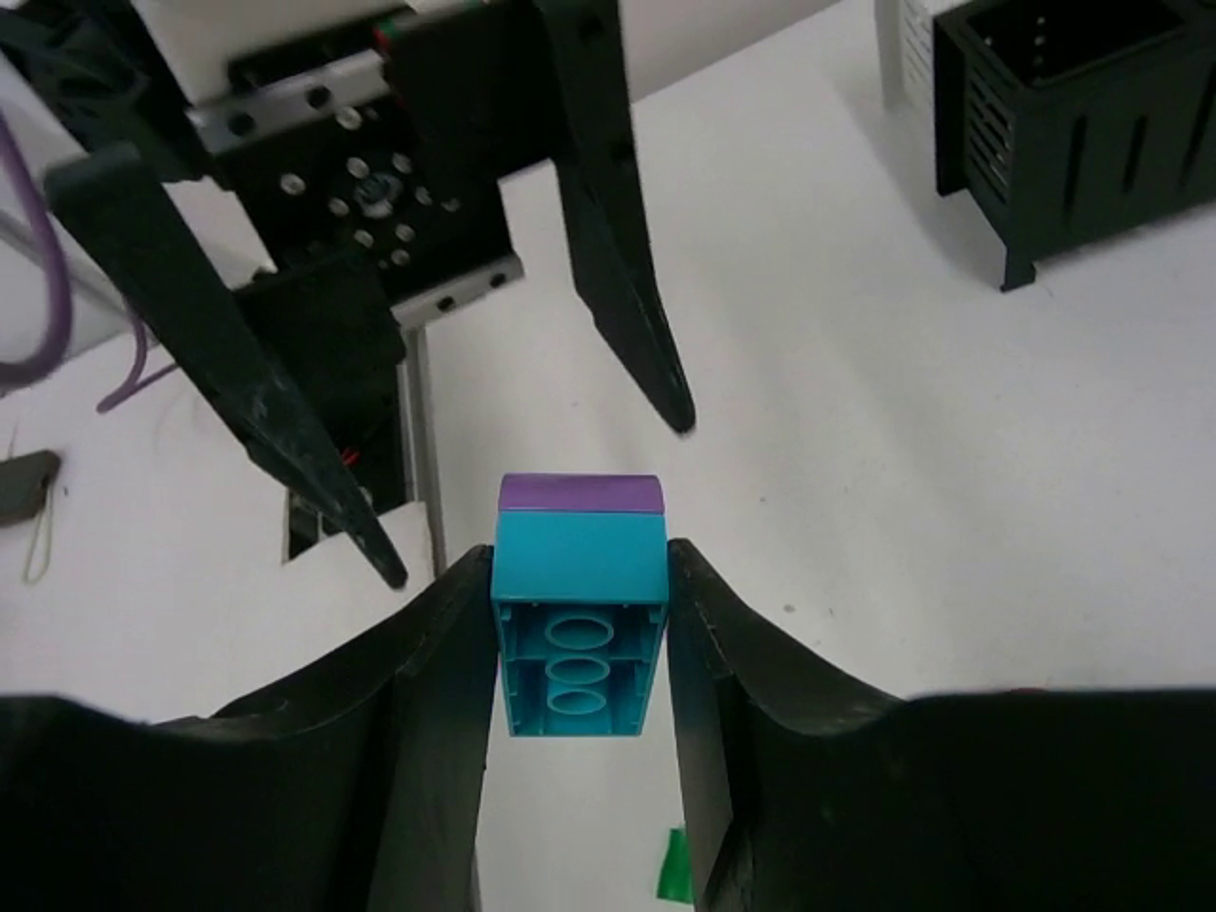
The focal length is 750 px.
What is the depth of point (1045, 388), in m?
0.424
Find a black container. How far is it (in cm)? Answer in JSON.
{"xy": [1074, 103], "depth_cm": 36.1}
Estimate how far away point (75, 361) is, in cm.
87.5
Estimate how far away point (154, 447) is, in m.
0.725
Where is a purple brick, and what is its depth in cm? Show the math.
Position in the image: (525, 493)
Endpoints: (500, 492), (662, 495)
Apparent span = sqrt((662 - 500)^2 + (495 - 492)^2) = 162 px
True span ≈ 3.1 cm
Depth = focal length * true span / apparent span = 750 * 3.1 / 162 = 14.4 cm
